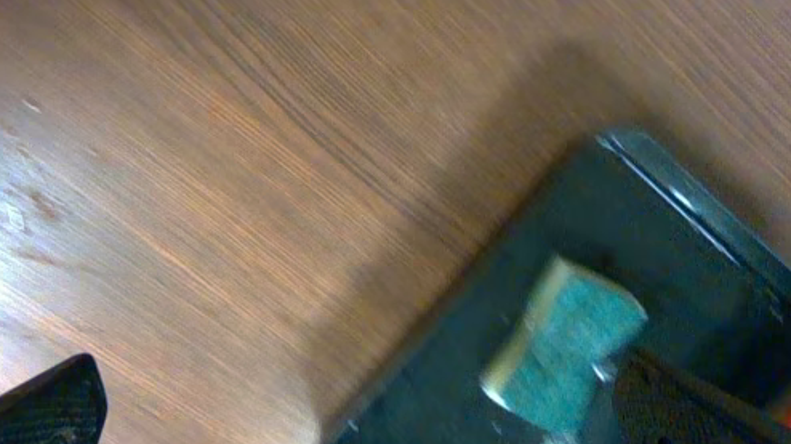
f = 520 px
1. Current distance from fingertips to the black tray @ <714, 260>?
31.1 cm.
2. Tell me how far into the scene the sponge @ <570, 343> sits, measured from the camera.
30.1 cm.
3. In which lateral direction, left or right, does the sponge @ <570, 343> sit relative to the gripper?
Right.
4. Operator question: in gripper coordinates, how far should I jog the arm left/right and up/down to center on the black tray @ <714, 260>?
Right: 21.7 cm / down: 10.3 cm.
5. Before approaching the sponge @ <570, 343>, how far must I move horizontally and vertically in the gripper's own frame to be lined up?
Right: 12.0 cm / down: 13.7 cm.
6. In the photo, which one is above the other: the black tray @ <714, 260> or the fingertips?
The black tray @ <714, 260>.
